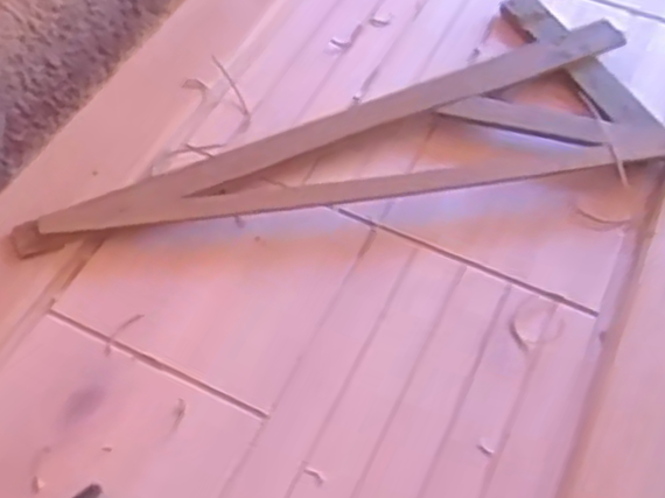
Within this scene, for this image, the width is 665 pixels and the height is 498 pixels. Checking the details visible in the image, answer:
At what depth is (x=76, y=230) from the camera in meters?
0.859

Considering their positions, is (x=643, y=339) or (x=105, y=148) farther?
(x=105, y=148)

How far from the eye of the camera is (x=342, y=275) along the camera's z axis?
2.857 ft

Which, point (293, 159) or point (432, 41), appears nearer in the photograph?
point (293, 159)

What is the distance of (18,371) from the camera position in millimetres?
796

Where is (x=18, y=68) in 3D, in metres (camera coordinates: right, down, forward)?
(-0.412, -0.237, 1.065)

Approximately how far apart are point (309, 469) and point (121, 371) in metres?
0.210

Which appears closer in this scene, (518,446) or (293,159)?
(518,446)

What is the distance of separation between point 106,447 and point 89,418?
0.117 feet

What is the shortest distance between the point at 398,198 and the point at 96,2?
0.568 metres

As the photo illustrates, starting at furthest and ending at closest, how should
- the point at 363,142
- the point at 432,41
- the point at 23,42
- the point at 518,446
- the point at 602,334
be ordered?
the point at 432,41 → the point at 23,42 → the point at 363,142 → the point at 602,334 → the point at 518,446

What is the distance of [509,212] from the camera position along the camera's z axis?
3.044 ft

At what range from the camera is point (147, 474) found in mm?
745

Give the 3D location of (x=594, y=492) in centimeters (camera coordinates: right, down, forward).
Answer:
(24.0, 22.4, 74.9)

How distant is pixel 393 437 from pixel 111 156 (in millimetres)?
482

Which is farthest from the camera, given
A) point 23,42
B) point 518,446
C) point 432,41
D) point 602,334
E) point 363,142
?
point 432,41

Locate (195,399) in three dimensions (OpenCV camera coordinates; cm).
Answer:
(-13.2, 14.5, 78.9)

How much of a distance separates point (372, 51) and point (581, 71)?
0.293 metres

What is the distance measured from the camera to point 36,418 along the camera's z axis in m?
0.772

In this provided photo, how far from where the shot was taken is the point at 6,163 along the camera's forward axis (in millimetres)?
1101

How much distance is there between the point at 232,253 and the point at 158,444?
0.213 metres

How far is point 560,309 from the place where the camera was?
0.862m

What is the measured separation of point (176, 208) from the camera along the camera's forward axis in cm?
86.9
